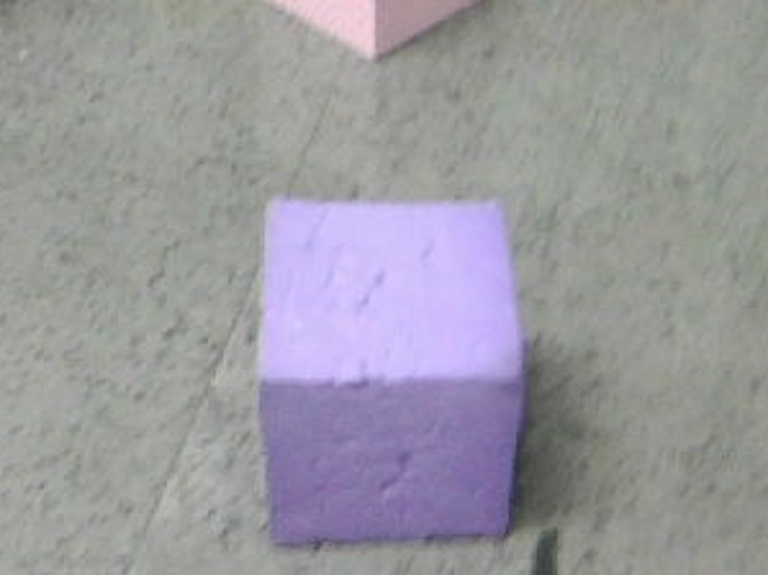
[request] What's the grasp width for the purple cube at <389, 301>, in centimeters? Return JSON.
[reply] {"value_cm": 5.6}
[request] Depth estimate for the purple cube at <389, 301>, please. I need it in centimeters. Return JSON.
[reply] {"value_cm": 28.7}
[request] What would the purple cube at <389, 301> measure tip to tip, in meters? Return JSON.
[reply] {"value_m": 0.080}
